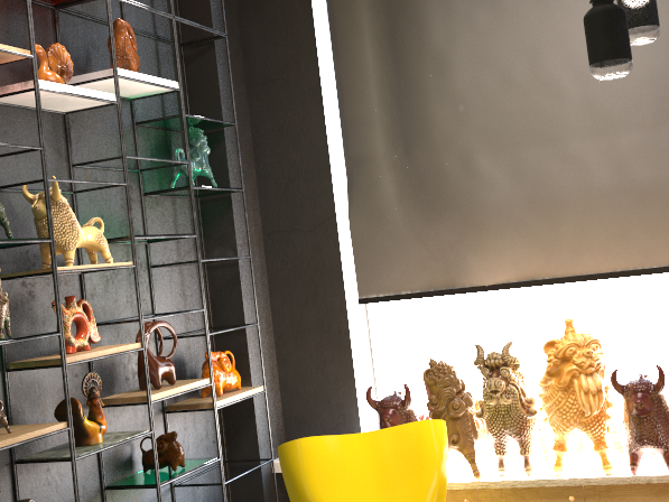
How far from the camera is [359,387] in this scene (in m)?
5.18

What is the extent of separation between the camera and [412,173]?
4.99 meters

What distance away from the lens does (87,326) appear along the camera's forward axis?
394 centimetres

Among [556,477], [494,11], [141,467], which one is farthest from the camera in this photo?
[494,11]

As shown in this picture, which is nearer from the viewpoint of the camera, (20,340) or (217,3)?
(20,340)

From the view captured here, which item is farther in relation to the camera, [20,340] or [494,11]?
[494,11]

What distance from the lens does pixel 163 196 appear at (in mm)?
4806

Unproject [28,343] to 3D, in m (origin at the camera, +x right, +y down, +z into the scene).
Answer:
(-1.16, 0.35, 3.86)

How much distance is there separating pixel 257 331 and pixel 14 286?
62.7 inches

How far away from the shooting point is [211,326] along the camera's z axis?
16.7ft

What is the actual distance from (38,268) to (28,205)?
0.82ft

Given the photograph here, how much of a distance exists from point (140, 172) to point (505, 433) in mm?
2038

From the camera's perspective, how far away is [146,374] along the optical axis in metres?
4.07

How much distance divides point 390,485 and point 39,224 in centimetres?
163

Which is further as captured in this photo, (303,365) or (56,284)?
(303,365)

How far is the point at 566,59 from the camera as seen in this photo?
4.67 meters

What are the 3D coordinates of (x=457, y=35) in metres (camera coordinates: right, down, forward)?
(0.61, -1.07, 4.86)

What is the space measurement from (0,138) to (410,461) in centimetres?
198

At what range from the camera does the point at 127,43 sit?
168 inches

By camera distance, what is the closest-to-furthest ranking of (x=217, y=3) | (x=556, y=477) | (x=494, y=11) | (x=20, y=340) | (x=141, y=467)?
1. (x=20, y=340)
2. (x=556, y=477)
3. (x=141, y=467)
4. (x=494, y=11)
5. (x=217, y=3)

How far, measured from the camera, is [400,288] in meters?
5.04

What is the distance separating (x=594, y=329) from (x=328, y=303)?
1.36 m

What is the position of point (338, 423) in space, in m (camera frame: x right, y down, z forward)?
(0.03, 0.89, 5.19)
